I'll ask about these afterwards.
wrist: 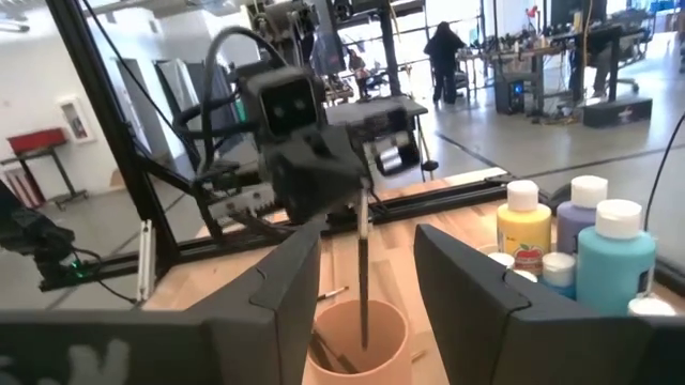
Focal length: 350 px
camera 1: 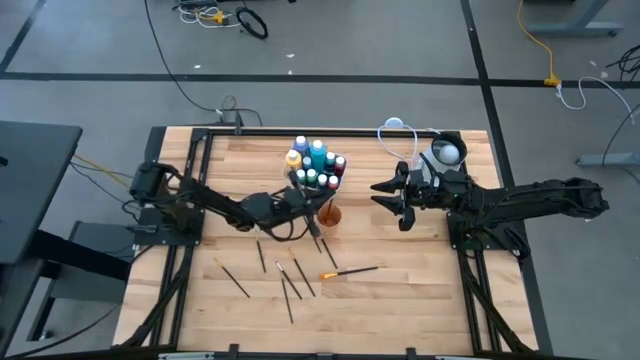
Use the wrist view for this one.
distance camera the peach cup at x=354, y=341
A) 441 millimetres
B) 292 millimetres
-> B
